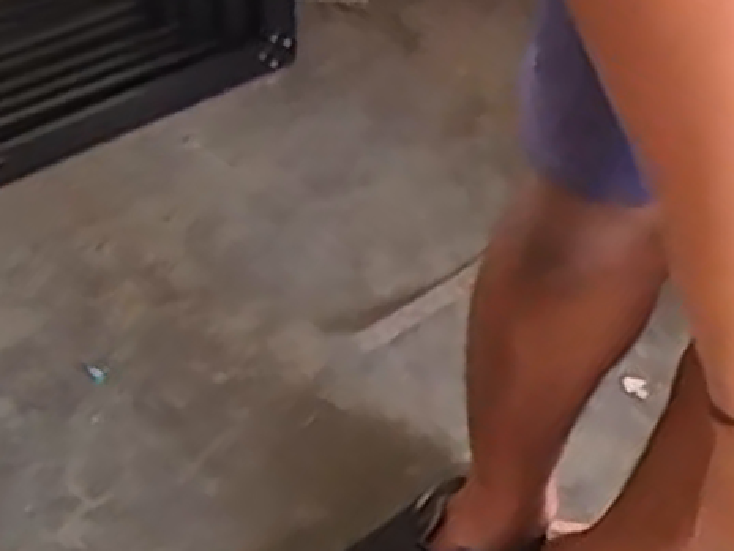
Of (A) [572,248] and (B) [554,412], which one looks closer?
(A) [572,248]

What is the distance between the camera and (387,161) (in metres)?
1.32

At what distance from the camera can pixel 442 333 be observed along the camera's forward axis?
3.777ft

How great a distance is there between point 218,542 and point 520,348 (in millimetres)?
383

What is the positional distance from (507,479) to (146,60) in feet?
2.26

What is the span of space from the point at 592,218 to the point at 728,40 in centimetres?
27.6

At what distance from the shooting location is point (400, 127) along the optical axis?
1.37 m

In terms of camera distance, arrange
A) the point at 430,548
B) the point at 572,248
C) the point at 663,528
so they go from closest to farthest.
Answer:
the point at 572,248, the point at 663,528, the point at 430,548

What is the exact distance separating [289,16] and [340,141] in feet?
0.57

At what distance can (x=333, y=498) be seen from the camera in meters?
1.05

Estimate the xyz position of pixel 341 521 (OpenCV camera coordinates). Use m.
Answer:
(-0.025, 0.227, 1.036)

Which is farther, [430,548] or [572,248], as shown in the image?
[430,548]

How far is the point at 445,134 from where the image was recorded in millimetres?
1364

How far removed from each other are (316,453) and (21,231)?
41.4 centimetres

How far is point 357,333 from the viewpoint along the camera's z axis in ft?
3.76

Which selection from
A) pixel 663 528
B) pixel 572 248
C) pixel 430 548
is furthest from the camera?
pixel 430 548

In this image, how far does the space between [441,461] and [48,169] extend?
54.4 cm

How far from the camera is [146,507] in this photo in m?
1.01

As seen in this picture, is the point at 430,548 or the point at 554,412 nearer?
the point at 554,412

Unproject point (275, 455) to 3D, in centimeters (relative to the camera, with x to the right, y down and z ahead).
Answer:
(-8.8, 17.1, 106.2)

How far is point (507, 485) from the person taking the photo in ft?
3.01

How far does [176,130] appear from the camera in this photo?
51.98 inches

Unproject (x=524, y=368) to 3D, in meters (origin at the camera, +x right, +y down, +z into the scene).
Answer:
(0.106, 0.064, 0.791)
